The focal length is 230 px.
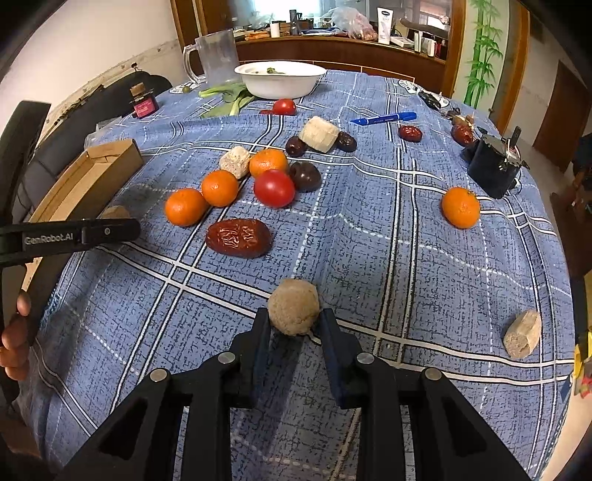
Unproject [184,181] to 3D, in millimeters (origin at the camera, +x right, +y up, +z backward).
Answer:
(-111, 77, -208)

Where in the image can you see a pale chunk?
(522, 334)

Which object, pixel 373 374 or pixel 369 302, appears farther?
pixel 369 302

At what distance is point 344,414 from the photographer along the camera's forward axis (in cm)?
9.7

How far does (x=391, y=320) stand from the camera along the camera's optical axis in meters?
0.124

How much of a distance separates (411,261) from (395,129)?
0.205m

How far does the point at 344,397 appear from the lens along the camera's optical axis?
2.43 inches

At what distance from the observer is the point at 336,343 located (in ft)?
0.283

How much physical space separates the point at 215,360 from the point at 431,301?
5.12 inches

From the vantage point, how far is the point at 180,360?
4.63 inches

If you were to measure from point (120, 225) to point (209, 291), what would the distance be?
0.302ft

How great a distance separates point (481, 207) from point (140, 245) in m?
0.322

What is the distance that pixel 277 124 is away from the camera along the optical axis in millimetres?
249

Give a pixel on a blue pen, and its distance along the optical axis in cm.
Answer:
(384, 118), 25.6 cm

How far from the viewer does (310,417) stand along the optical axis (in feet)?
0.320

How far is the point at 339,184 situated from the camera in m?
0.185

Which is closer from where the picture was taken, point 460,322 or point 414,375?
point 414,375

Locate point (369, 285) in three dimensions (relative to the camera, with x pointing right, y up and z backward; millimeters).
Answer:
(49, -19, -138)

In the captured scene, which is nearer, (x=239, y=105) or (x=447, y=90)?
(x=239, y=105)
